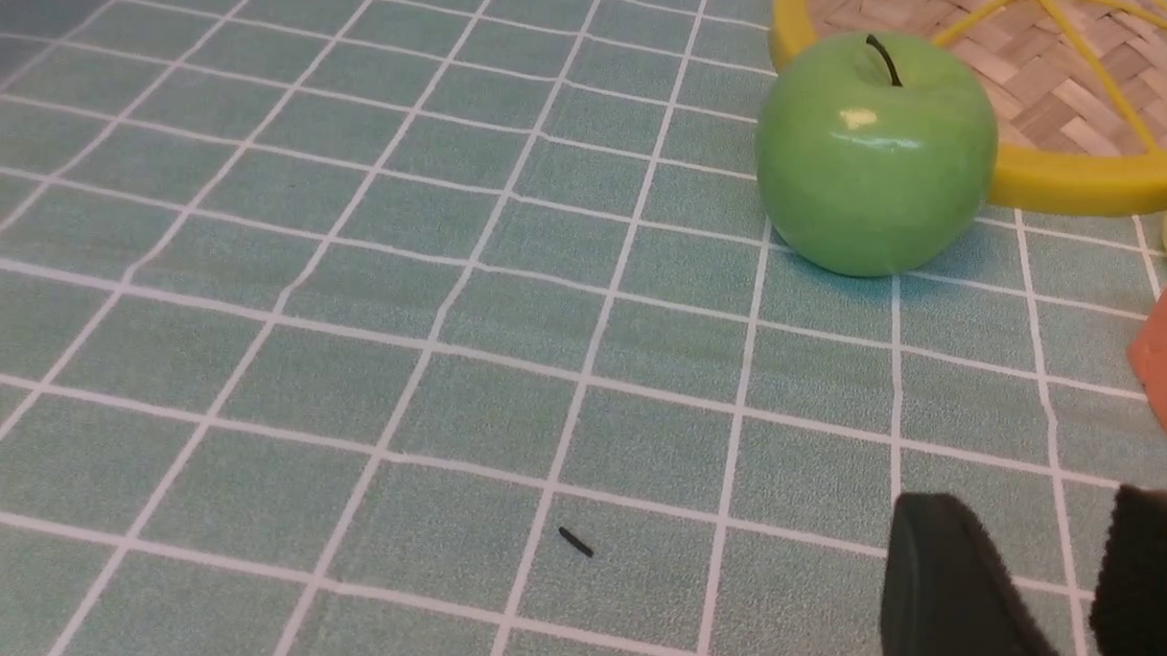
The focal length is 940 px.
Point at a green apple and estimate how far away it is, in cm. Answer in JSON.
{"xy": [874, 124], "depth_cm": 29.2}
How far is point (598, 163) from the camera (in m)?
0.372
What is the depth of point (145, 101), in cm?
35.8
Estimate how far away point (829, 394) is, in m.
0.297
